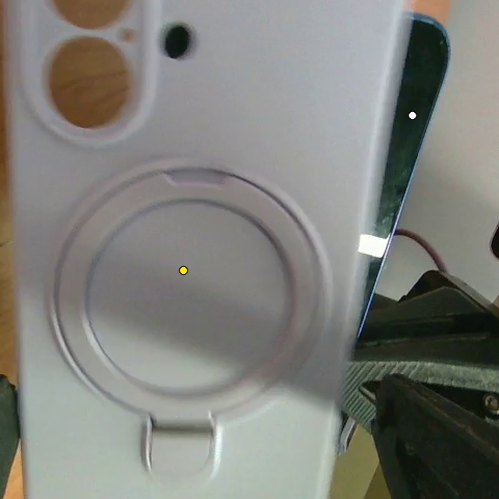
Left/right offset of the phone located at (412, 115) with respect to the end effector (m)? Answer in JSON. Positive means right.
{"right_m": 0.053}

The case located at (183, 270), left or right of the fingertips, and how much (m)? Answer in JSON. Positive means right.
{"right_m": -0.003}

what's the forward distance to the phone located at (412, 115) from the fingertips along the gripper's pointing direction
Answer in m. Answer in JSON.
{"estimate_m": 0.034}

